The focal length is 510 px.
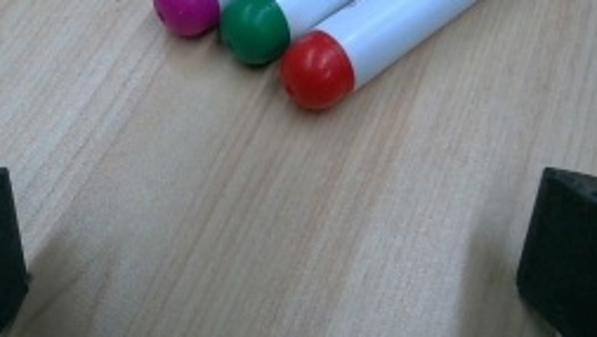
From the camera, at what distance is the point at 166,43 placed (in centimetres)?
11.5

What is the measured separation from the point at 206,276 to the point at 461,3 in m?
0.08

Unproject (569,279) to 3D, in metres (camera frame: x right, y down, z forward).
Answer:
(0.039, 0.016, 0.079)

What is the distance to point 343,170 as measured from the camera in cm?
10.6

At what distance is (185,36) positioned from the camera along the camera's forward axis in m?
0.12

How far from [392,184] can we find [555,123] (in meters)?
0.04

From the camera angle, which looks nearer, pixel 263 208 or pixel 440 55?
pixel 263 208

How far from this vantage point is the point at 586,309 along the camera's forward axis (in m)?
0.08

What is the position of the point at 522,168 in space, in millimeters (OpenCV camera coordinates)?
(46, 0, 112)

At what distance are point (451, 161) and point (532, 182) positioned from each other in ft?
0.05

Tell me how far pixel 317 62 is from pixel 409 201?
0.108 ft

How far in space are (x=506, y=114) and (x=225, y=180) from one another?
0.06 m

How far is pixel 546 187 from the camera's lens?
82mm

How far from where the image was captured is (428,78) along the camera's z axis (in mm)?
119

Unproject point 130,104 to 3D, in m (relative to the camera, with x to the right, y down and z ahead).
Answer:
(-0.036, -0.014, 0.107)

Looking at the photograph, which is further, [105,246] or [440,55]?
[440,55]

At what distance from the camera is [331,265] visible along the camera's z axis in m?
0.10

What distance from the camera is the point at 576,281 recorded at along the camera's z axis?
3.08 inches

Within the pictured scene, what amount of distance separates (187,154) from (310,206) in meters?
0.03

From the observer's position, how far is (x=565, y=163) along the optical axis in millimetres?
114
